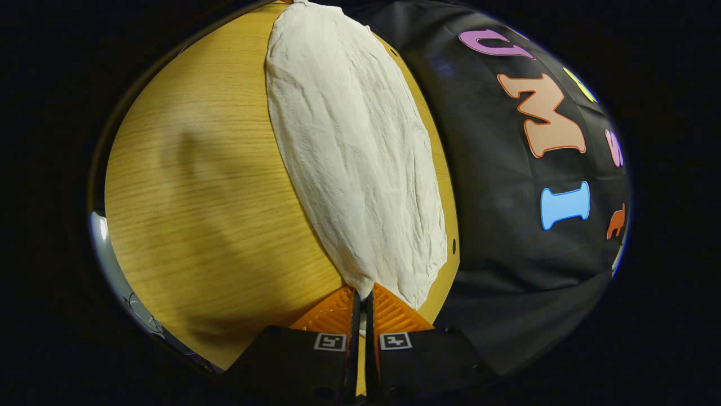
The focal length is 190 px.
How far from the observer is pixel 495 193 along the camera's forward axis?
0.53 meters

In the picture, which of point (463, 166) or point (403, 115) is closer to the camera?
point (403, 115)

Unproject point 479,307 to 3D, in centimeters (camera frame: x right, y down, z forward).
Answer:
(57.7, 55.7, 61.8)

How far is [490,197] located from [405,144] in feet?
1.79

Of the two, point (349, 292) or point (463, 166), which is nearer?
point (349, 292)

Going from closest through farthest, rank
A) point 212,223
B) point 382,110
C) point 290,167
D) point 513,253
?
point 212,223 < point 290,167 < point 382,110 < point 513,253

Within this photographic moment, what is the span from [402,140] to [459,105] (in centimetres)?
57.9

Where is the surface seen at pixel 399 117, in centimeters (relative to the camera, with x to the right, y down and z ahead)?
(4.7, -12.7, 19.4)

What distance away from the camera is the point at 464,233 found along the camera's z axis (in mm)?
668

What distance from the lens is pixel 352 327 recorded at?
74 mm

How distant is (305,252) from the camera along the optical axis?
10.6 cm

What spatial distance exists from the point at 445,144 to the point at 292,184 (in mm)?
689

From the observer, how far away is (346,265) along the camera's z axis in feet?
0.40

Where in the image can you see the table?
(197,186)

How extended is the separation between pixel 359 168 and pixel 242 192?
0.08 meters

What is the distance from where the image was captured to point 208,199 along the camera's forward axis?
6.3cm

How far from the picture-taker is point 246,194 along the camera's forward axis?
0.08 metres

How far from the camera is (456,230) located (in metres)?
0.63
